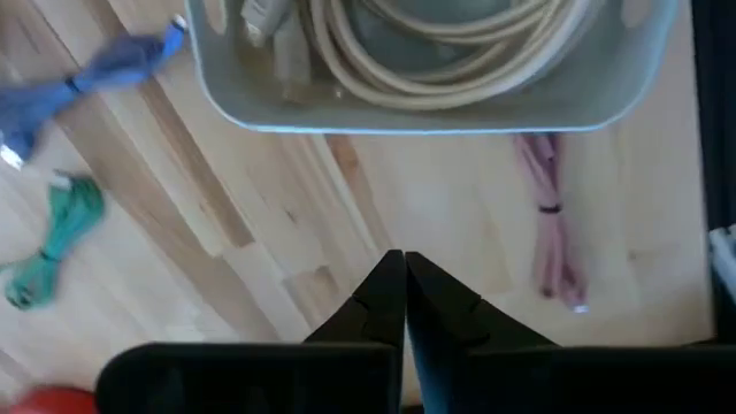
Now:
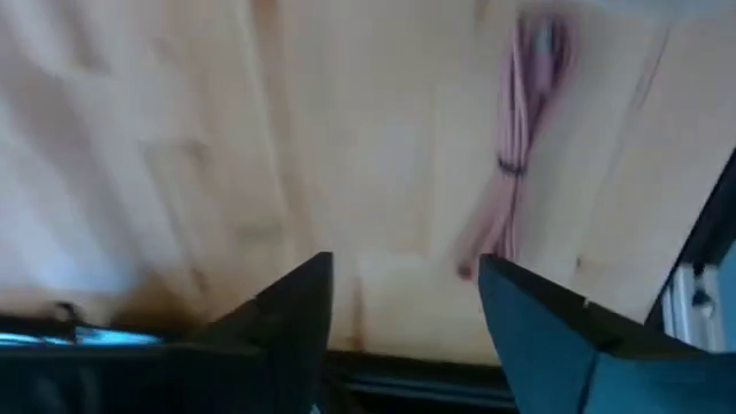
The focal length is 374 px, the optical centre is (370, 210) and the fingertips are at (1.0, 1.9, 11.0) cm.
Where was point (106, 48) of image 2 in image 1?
[250, 225]
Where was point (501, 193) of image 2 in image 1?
[550, 228]
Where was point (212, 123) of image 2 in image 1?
[331, 250]
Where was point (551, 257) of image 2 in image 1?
[609, 257]
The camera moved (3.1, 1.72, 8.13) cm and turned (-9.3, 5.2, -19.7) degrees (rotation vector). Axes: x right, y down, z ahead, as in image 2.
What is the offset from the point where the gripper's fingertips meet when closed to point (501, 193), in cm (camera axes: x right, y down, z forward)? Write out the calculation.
Same point in image 1: (550, 228)
Lens distortion: small
With the camera's turn undone = (550, 228) rotated by (9.3, -5.2, 19.7) degrees = (504, 220)
Disparity in y = 220 - 193 = 27 px
Pixels from centre = 220 - 210 = 10 px
Depth = (focal length × move down - pixels from centre × move ahead) / disparity = (374 × 1.72 - 10 × 8.13) / 27 = (643.28 - 81.3) / 27 = 561.98 / 27 = 20.8 cm
Right of the camera = (x - centre x) × depth / focal length = (501 - 370) × 20.8 / 374 = 7.3 cm
Down from the camera = (y - centre y) × depth / focal length = (193 - 210) × 20.8 / 374 = -0.9 cm
Offset = (right, down, depth) - fingertips = (7.3, -0.9, 20.8) - (1.0, 1.9, 11.0) = (6.3, -2.8, 9.8) cm
Between the fingers? no
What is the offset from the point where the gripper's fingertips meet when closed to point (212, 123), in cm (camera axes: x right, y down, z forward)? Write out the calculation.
Same point in image 1: (331, 250)
Lens distortion: small
With the camera's turn undone = (331, 250) rotated by (9.3, -5.2, 19.7) degrees = (296, 169)
Disparity in x = 296 - 212 = 84 px
Pixels from centre = 296 - 370 = -74 px
Depth = (focal length × move right - pixels from centre × move ahead) / disparity = (374 × 3.1 - (-74) × 8.13) / 84 = (1159.4 - (-601.62)) / 84 = 1761.02 / 84 = 21.0 cm
Right of the camera = (x - centre x) × depth / focal length = (212 - 370) × 21.0 / 374 = -8.9 cm
Down from the camera = (y - centre y) × depth / focal length = (123 - 210) × 21.0 / 374 = -4.9 cm
Offset = (right, down, depth) - fingertips = (-8.9, -4.9, 21.0) - (1.0, 1.9, 11.0) = (-9.9, -6.8, 10.0) cm
Between the fingers? no
